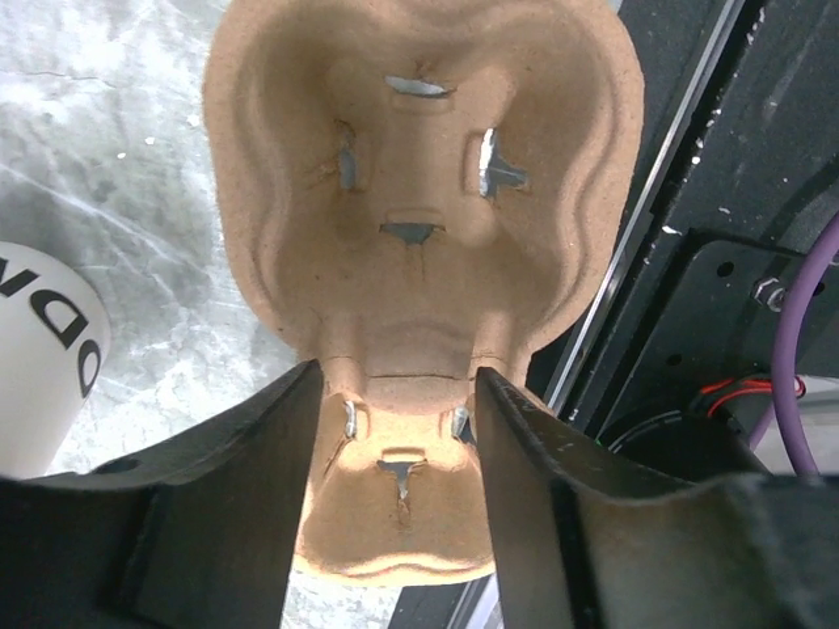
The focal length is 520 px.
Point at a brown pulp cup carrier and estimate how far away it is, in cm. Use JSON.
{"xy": [414, 254], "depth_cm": 17.1}
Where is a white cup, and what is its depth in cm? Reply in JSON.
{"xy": [54, 317], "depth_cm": 15.6}
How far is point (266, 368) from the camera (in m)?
0.203
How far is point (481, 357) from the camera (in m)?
0.158
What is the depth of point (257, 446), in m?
0.098
